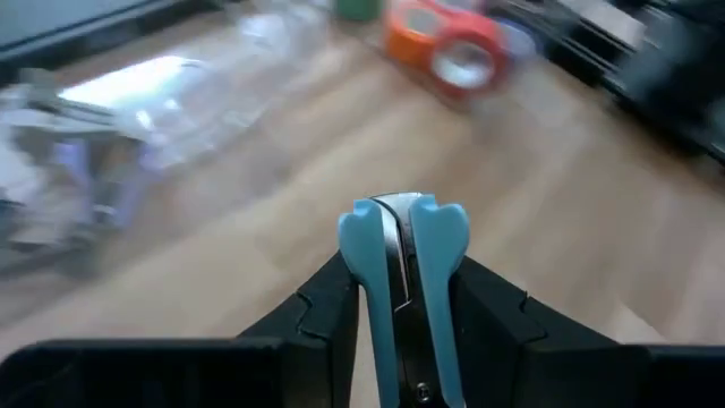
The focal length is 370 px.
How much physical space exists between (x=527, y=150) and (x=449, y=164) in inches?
3.13

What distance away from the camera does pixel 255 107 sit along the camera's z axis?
0.292 meters

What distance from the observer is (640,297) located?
0.259 meters

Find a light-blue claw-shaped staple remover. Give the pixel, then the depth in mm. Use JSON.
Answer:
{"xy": [402, 244], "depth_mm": 92}

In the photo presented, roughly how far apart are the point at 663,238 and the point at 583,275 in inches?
3.64

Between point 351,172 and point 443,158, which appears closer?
point 351,172

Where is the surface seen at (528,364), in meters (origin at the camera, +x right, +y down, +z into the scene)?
(0.026, 0.025, 0.057)

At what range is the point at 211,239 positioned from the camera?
0.751 feet

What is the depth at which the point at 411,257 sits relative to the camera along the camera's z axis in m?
0.090

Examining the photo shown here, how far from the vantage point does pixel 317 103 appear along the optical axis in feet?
1.003

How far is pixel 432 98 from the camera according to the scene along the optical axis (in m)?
0.334

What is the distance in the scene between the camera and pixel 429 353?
8.4cm

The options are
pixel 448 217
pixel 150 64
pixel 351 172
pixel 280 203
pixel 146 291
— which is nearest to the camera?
pixel 448 217

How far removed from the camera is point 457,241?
0.089 m

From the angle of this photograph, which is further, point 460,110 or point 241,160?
point 460,110

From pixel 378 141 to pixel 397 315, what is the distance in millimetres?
223

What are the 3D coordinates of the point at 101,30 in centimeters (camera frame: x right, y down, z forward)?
(-20.9, -14.1, 28.8)

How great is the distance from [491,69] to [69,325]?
0.333 metres
